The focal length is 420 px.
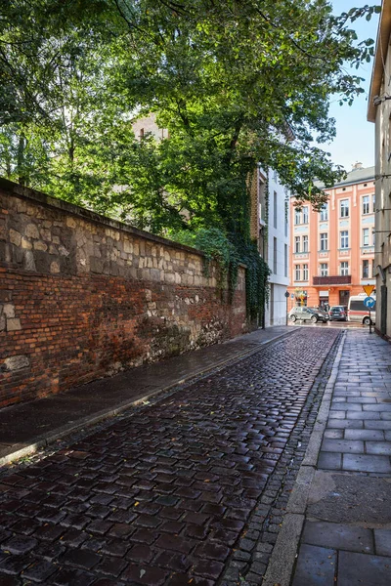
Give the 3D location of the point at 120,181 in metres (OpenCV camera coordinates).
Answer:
(-3.36, -5.03, 19.02)

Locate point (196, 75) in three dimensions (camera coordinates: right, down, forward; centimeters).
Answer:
(4, -619, 1205)

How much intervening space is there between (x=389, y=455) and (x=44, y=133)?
11222 mm

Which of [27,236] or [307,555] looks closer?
[307,555]

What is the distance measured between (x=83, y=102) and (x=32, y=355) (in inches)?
595

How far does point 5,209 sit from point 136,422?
3.51m

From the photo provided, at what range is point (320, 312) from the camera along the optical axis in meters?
42.1

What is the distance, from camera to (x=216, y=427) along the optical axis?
217 inches

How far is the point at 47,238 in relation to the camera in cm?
690

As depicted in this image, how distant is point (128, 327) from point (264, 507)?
21.3 feet

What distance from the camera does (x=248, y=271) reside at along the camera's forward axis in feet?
70.1

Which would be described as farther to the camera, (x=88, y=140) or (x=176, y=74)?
(x=88, y=140)

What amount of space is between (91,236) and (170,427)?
4232mm

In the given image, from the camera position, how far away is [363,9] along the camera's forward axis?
5809 millimetres

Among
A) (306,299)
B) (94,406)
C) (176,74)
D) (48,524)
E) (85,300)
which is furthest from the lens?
(306,299)

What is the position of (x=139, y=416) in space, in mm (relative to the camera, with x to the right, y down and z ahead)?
(-798, 1757, 6016)

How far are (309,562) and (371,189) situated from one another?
5245cm

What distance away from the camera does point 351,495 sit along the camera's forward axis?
11.7ft

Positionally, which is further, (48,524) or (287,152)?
(287,152)

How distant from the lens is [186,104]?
62.6 ft

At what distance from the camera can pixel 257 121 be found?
675 inches

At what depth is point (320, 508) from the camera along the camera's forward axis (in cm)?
332

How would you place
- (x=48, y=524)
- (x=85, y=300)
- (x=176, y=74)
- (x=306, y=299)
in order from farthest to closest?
(x=306, y=299)
(x=176, y=74)
(x=85, y=300)
(x=48, y=524)
